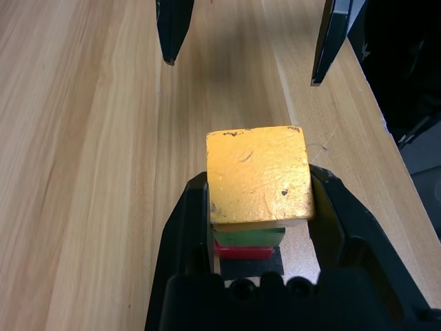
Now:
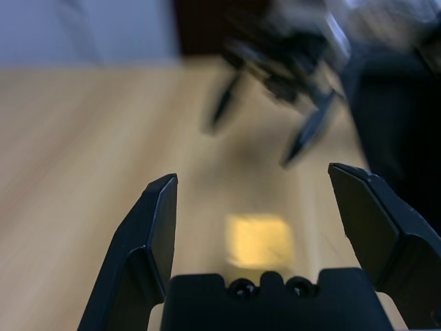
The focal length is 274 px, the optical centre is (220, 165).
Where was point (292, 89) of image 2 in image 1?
out of view
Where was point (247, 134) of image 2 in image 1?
[225, 37]
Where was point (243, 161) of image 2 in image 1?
[225, 73]
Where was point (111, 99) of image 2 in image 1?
[40, 13]
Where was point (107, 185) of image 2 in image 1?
[60, 125]
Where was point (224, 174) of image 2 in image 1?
[203, 91]
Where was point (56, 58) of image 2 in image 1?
out of view
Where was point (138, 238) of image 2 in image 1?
on the gripper
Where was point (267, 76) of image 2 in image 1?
out of view
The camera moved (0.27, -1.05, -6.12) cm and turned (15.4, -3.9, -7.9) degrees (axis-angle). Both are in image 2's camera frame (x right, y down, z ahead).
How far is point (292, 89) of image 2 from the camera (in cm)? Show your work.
Same point in image 1: out of view, so can't triangulate
Depth by eye ≈ 27.0 cm
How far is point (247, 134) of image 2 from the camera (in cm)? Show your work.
Same point in image 1: (225, 37)
Lens distortion: small
Without the rotation = (225, 37) rotated by (-15.4, 3.9, 7.9) degrees = (254, 121)
Shift in y = 121 − 134 = -13 px
Pixels from centre = 121 − 165 = -44 px
Depth = (focal length × move down − pixels from centre × move ahead) / shift = (274 × (-1.05) − (-44) × (-6.12)) / (-13) = (-287.7 − 269.28) / (-13) = -556.98 / (-13) = 42.8 cm
